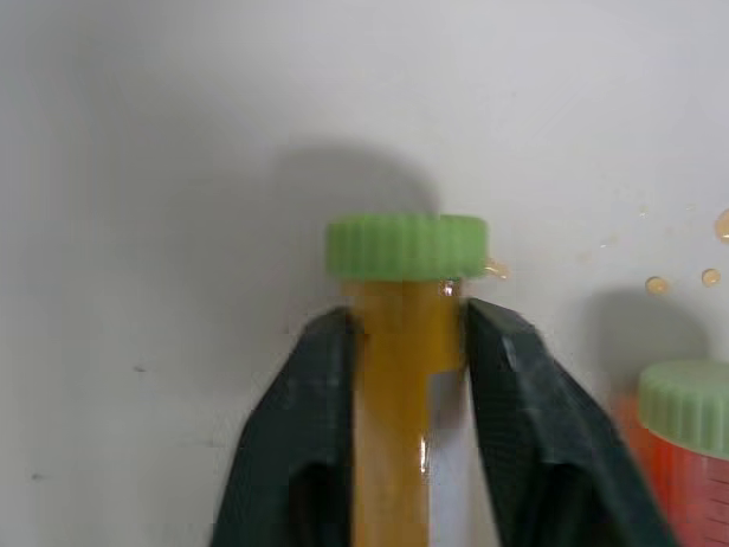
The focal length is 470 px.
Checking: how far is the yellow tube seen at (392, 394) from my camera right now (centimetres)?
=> About 9.7 centimetres from the camera.
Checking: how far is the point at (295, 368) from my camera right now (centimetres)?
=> 7.9 centimetres or so.
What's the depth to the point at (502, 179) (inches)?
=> Around 4.3 inches.
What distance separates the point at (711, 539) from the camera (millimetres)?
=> Maybe 101 millimetres.
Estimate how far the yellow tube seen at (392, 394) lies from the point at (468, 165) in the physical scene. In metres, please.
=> approx 0.055 metres
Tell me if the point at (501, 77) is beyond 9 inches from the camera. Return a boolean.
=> False
